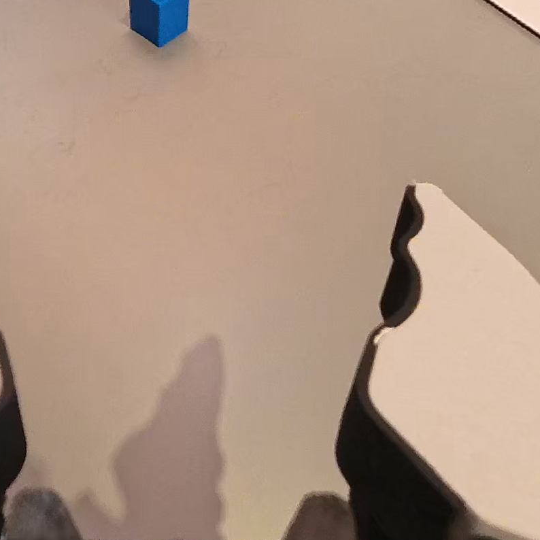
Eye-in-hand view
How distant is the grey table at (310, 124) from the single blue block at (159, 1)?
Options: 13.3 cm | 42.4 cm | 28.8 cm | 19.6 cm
13.3 cm
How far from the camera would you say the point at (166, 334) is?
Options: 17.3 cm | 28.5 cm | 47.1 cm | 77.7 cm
28.5 cm
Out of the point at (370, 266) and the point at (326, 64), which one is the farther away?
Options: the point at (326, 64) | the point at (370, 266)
the point at (326, 64)
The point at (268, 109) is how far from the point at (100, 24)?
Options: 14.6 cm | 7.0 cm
14.6 cm
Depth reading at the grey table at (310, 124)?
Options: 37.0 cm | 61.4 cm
37.0 cm
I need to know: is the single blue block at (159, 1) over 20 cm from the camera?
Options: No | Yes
Yes
